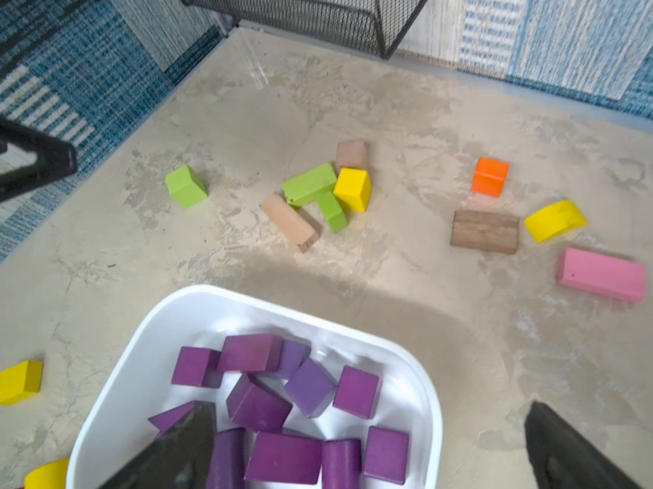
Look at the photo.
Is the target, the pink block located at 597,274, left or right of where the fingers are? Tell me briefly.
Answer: My answer: right.
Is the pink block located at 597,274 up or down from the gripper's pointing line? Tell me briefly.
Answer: You'd move down.
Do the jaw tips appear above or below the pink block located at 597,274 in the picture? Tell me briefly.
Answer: The jaw tips appear below the pink block located at 597,274 in the picture.
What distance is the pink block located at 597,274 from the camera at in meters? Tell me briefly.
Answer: It's 0.267 meters away.
